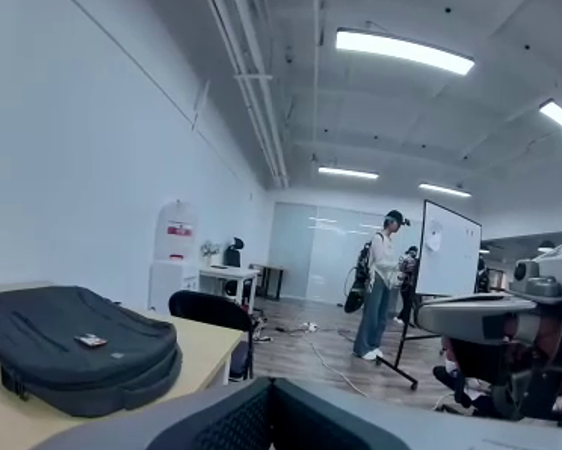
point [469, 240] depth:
207 centimeters.
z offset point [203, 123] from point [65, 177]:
130 centimeters.
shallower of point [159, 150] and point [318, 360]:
Point [159, 150].
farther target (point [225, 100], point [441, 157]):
Point [441, 157].
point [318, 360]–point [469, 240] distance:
200 centimeters.
